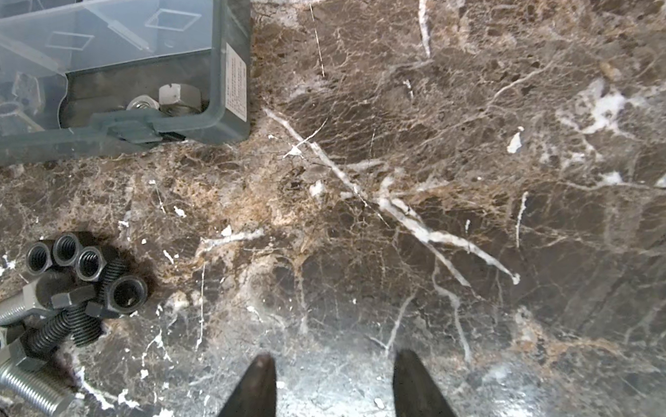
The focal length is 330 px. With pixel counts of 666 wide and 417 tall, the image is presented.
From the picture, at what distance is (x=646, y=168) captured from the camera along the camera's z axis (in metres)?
0.165

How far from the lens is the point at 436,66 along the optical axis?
0.190 m

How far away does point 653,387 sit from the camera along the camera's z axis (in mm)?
159

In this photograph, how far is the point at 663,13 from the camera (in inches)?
6.59

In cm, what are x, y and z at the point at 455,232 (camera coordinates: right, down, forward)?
(6.7, 1.2, 18.2)

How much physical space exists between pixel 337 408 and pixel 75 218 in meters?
0.209

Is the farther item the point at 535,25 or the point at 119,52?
the point at 119,52

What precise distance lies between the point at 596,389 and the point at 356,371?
0.115 meters

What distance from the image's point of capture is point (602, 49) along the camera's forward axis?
173 millimetres

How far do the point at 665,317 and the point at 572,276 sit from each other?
0.136ft

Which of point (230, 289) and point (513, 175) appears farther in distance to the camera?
point (230, 289)

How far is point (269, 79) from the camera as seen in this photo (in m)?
0.211

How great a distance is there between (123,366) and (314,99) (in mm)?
195

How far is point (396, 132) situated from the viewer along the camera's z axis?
19.2 cm

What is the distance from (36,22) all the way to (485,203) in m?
0.269

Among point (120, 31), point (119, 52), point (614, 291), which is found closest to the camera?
point (614, 291)

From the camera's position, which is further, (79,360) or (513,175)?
(79,360)

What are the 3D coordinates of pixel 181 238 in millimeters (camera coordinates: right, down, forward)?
(-96, 17, 216)

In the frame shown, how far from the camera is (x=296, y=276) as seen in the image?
19.9cm

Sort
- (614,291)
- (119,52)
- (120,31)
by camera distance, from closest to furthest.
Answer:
(614,291), (120,31), (119,52)

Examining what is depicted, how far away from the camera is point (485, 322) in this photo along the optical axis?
0.176 m

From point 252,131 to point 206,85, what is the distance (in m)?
0.046

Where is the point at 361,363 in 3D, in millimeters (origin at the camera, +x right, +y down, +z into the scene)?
(15, 77, 187)
